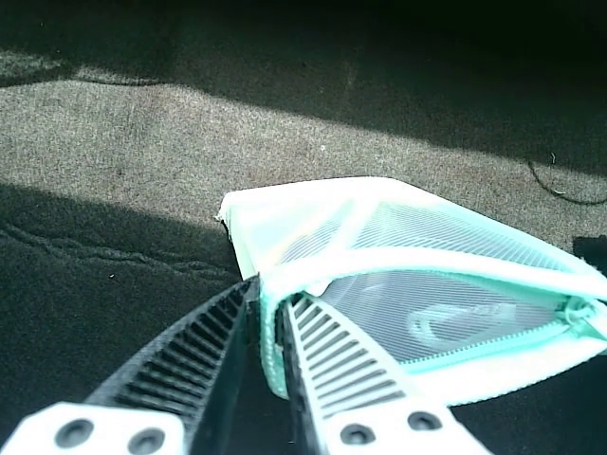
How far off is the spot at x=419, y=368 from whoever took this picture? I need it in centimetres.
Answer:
15.0
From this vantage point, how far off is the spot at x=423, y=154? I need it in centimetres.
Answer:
24.8
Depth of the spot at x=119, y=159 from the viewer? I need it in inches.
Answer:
9.6
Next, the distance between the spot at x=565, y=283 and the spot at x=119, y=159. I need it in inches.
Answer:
8.8
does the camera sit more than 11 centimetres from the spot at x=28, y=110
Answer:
yes
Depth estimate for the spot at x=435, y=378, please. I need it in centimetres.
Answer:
14.4
